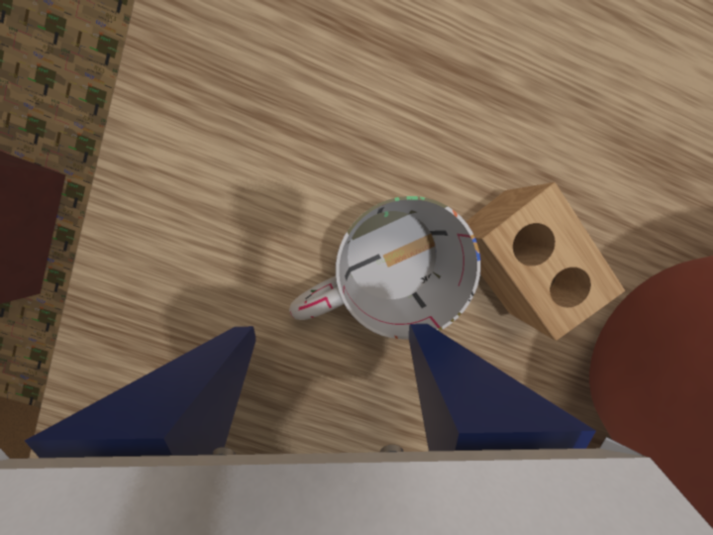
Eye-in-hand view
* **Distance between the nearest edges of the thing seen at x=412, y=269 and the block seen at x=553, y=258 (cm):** 0.8 cm
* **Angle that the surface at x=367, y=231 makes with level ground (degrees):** 0 deg
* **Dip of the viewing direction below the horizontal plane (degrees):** 80 deg
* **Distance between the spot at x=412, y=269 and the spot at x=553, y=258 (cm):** 7.8 cm
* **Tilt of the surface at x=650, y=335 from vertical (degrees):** 18 deg
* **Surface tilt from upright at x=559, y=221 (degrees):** 90 deg
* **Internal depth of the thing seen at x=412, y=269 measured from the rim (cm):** 5.2 cm
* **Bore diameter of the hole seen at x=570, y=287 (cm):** 2.3 cm
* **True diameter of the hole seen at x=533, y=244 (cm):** 2.3 cm
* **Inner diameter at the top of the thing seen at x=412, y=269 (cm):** 6.8 cm
